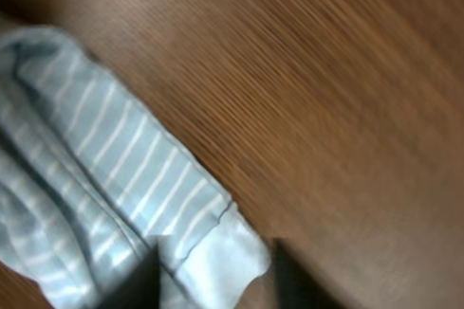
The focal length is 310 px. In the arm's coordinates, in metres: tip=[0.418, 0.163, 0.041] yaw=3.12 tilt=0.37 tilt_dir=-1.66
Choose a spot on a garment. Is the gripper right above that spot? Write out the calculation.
Garment: pixel (64, 180)
Spot straight below the gripper: (222, 205)
Gap right in the image ≈ -0.075 m
Gap up in the image ≈ 0.011 m
Image right, in the arm's axes = (cos(yaw), sin(yaw)) = (cos(3.12), sin(3.12)) = (-1.000, 0.022)
Image up, in the arm's axes = (-sin(yaw), cos(yaw)) = (-0.022, -1.000)
Move = gap right × image right + gap up × image up = -0.075 × (-1.000, 0.022) + 0.011 × (-0.022, -1.000) = (0.075, -0.013) m
Target = tip + move = (0.418, 0.163) + (0.075, -0.013) = (0.493, 0.150) m
Distance to move = √(0.075² + (-0.013)²) = 0.076 m
Lined up (within 0.02 m)? 0.076 ≥ 0.02, so no
